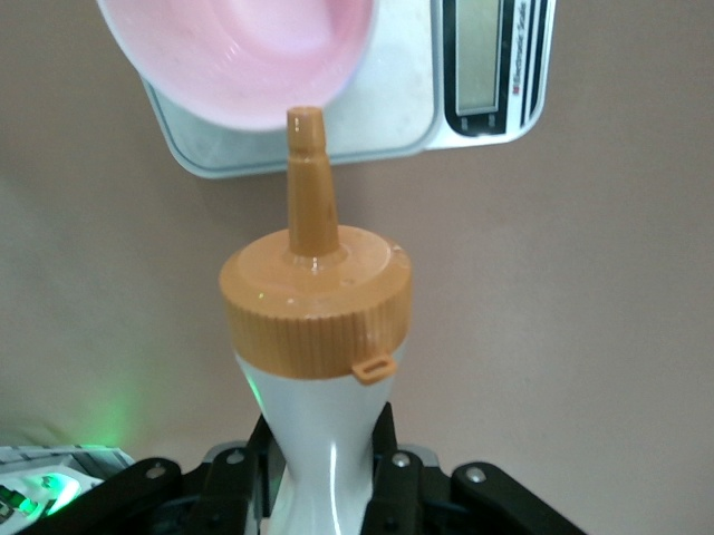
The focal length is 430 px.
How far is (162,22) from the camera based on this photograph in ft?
0.443

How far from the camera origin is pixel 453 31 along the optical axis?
0.206m

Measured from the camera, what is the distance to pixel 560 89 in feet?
0.782

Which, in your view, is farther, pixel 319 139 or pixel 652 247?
pixel 652 247

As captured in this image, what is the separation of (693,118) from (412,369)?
263 millimetres

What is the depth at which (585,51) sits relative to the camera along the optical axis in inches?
8.92

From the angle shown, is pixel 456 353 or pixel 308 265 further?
pixel 456 353

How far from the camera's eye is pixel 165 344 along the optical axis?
37.9 centimetres

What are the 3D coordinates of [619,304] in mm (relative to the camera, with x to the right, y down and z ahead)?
(197, 27, 324)

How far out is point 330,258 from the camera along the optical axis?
0.363 feet

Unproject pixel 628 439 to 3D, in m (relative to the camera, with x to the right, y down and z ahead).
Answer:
(0.266, 0.169, 0.423)

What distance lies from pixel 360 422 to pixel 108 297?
1.014 feet

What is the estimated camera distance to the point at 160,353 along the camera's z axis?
0.386m

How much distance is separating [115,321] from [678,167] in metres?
0.429

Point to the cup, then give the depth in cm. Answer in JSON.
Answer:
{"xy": [240, 57], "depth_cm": 16.8}

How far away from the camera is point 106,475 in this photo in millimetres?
527

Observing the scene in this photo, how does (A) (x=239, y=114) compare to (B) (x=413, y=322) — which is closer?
(A) (x=239, y=114)

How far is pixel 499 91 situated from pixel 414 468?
0.621 feet
